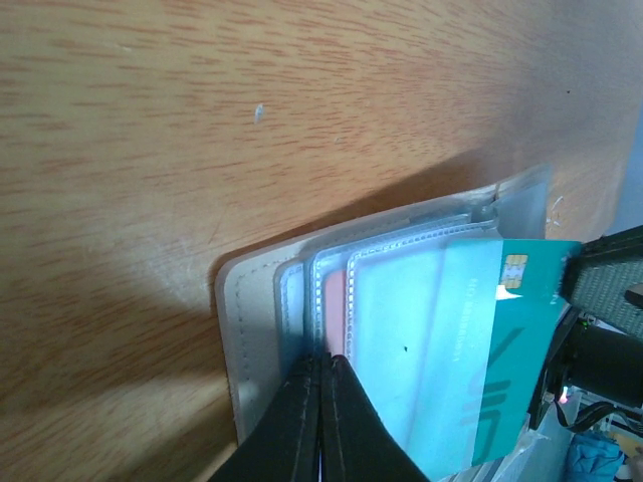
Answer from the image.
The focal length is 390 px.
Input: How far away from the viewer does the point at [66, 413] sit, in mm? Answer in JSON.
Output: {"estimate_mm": 61}
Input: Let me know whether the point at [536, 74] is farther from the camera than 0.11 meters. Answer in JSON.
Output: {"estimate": true}
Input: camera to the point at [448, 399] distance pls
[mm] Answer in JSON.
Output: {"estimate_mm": 130}
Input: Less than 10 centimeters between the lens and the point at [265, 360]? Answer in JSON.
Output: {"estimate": true}
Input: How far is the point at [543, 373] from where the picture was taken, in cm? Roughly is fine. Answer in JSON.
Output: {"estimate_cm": 31}
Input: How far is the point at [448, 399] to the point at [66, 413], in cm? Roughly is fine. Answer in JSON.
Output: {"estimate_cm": 11}
